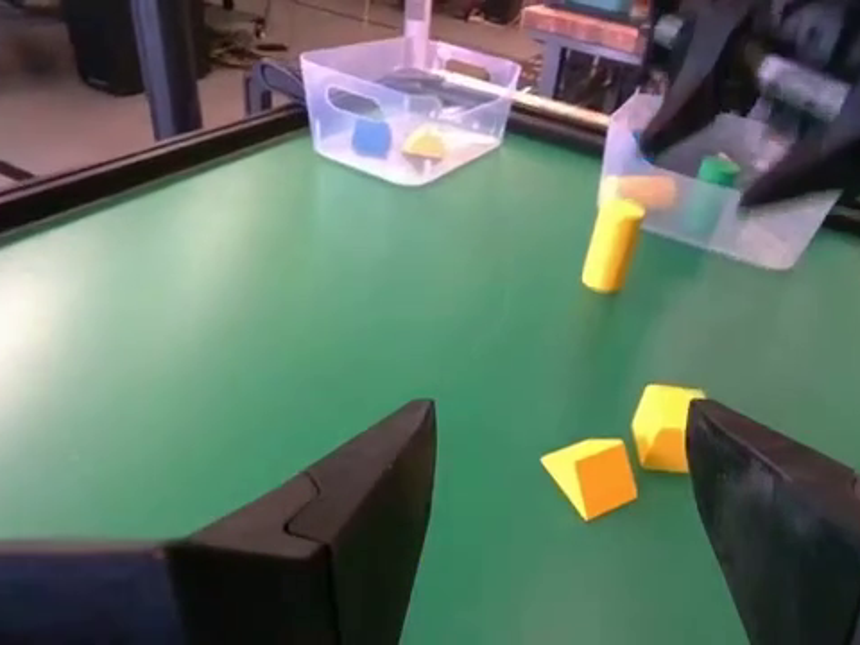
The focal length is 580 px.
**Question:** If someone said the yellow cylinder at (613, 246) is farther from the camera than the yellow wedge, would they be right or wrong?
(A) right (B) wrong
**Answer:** (A) right

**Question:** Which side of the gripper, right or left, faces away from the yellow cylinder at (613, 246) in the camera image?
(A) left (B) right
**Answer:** (A) left

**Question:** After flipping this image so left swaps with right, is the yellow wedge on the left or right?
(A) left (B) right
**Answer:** (A) left

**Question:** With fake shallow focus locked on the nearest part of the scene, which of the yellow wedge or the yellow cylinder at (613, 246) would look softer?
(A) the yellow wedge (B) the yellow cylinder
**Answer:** (B) the yellow cylinder

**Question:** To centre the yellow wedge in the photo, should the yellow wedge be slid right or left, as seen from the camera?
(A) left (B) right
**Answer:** (A) left

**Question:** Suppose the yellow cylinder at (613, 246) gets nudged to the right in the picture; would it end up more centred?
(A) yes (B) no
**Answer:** (B) no

